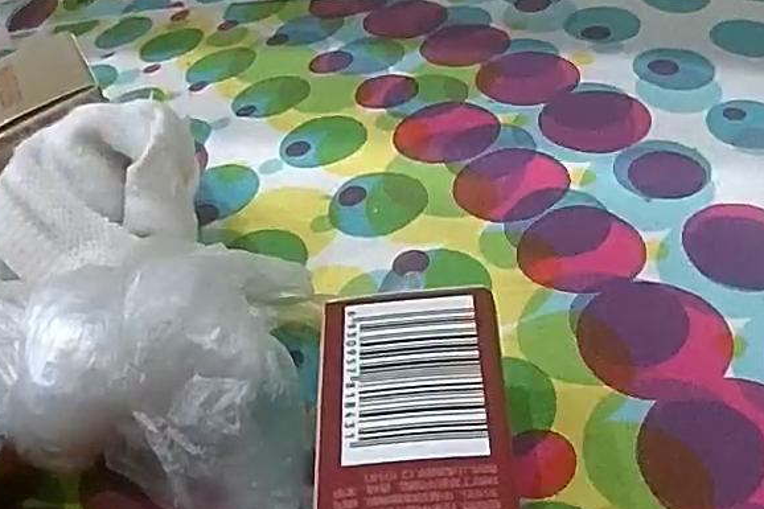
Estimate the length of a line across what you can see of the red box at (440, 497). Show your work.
Real size ≈ 2.9 cm
Edge pixels: (314, 503), (515, 495)
Size in the image = √((515 - 314)² + (503 - 495)²) = 201 px
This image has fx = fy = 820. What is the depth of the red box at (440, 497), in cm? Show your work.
Distance = focal length × real size / size in the image = 820 × 2.9 / 201 = 11.8 cm
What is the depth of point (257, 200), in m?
0.21
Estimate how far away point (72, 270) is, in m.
0.14
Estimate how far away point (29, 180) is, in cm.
16.5
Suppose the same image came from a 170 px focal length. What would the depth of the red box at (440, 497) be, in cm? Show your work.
Distance = focal length × real size / size in the image = 170 × 2.9 / 201 = 2.5 cm
